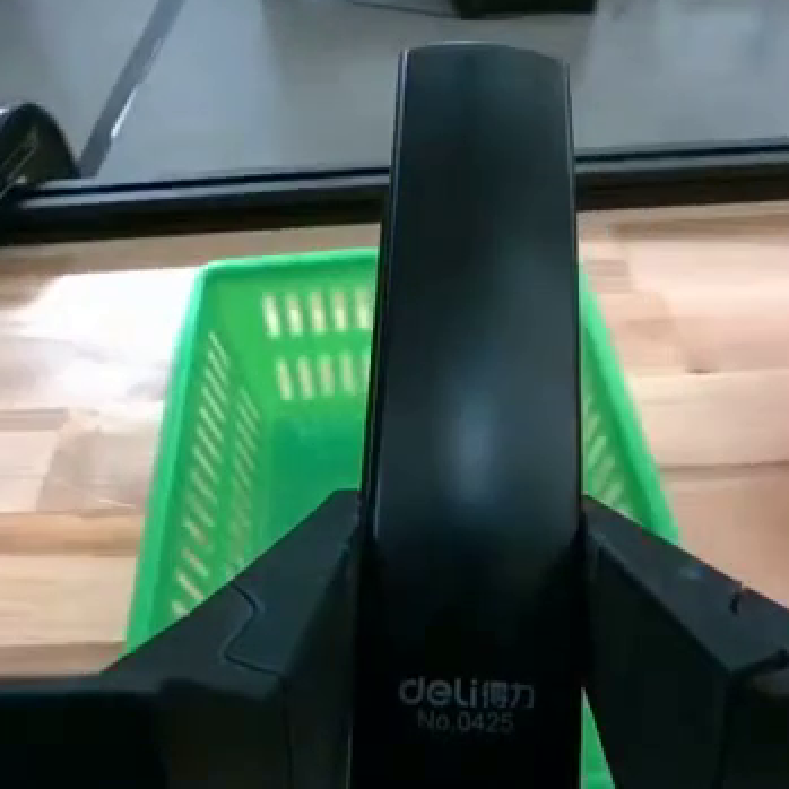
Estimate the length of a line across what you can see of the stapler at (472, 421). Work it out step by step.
Physical span: about 2.8 cm
Opposite edges: (369, 420), (579, 423)
Apparent span = sqrt((579 - 369)^2 + (423 - 420)^2) = 210 px
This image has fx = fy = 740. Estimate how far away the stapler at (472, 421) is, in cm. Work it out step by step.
Depth = focal length * physical span / apparent span = 740 * 2.8 / 210 = 9.9 cm
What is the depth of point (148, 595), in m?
0.16
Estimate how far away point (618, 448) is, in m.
0.18
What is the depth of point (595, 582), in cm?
8.7
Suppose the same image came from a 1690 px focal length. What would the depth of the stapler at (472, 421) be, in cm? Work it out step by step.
Depth = focal length * physical span / apparent span = 1690 * 2.8 / 210 = 22.5 cm
